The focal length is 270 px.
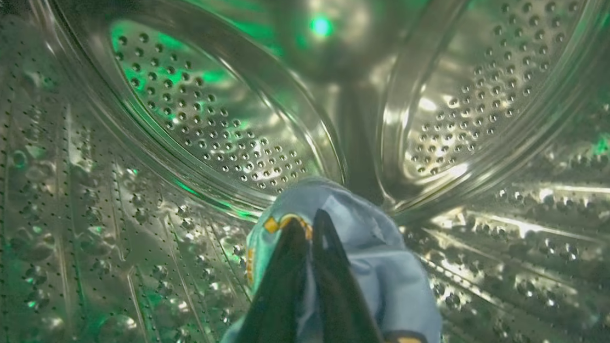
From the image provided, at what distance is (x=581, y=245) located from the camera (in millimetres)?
195

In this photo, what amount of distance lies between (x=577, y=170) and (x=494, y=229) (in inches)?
3.27

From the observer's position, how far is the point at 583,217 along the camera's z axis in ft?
0.654

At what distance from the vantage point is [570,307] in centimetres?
18.4

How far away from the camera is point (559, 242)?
0.681 ft

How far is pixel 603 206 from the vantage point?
0.190 meters

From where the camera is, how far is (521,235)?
232 mm

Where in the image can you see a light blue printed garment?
[382, 265]

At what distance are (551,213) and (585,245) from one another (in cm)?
3.4

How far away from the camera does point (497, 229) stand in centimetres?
24.8

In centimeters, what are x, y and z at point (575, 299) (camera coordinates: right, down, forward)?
(19.9, 9.5, 18.3)

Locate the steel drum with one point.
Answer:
[195,117]

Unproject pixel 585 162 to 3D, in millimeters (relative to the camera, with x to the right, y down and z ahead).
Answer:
(228, -7, 204)

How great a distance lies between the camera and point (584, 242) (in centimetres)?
19.4

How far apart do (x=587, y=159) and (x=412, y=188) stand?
0.148m

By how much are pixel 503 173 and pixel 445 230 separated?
82 mm
